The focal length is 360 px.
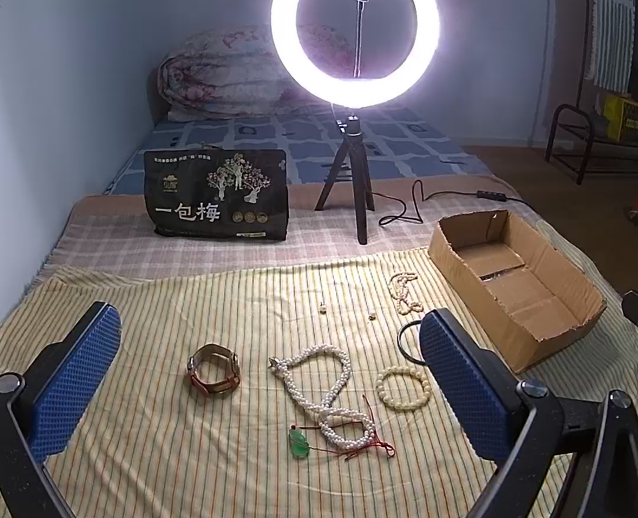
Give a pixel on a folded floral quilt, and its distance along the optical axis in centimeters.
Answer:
[218,78], 110.7 centimeters

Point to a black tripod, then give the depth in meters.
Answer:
(356,162), 0.575 meters

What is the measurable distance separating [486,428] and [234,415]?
0.317 m

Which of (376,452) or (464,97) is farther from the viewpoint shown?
(464,97)

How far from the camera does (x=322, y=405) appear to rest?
1.169 feet

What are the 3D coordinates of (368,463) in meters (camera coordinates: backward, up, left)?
(-0.310, -0.198, -0.053)

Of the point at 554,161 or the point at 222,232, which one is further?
the point at 554,161

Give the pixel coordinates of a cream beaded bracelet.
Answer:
(403, 386)

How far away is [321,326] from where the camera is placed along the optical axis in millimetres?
451

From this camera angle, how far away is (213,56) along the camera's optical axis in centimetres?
105.5

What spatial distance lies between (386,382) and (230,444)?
17.7 centimetres

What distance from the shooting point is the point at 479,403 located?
0.080m

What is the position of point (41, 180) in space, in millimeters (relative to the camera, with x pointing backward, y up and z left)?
(-479, 120, 470)

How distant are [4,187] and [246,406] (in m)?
0.452

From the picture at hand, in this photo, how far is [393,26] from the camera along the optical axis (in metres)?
1.547

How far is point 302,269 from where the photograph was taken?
0.533m

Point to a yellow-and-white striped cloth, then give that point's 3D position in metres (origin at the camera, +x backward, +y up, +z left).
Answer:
[171,500], at (-0.259, -0.227, 0.121)

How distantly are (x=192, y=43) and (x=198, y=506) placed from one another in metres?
1.277

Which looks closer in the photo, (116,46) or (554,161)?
(116,46)

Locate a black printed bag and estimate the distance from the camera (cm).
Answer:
[215, 202], 55.7 cm

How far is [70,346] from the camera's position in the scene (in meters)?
0.077

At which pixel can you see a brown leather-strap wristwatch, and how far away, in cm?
(212, 371), 38.3 cm

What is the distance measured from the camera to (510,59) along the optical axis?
67.87 inches
